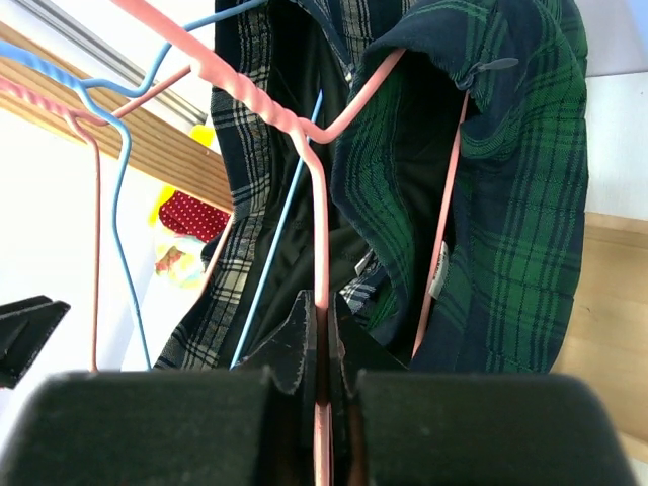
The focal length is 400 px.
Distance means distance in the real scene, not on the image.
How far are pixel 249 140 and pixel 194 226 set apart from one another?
17.91 inches

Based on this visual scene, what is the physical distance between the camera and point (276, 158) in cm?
30.0

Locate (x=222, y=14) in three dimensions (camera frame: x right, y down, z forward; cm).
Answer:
(-6.2, -13.6, 22.9)

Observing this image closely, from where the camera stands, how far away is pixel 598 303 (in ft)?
1.516

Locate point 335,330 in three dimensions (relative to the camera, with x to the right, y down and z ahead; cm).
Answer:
(0.2, 2.1, 10.1)

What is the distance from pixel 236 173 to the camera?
296 millimetres

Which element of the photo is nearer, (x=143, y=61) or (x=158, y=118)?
(x=158, y=118)

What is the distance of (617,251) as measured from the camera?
46.8 centimetres

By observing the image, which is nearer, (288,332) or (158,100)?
(288,332)

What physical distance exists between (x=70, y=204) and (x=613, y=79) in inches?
36.84

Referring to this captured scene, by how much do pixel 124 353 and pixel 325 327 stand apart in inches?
36.93

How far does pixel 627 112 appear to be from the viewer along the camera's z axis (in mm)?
511

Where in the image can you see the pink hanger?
(320, 192)

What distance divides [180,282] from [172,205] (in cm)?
14.6

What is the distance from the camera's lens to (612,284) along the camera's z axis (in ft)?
1.512

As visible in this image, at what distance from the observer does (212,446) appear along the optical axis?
30 millimetres

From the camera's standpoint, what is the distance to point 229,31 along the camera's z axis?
9.60 inches

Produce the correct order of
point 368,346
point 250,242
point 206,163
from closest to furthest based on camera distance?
1. point 368,346
2. point 250,242
3. point 206,163
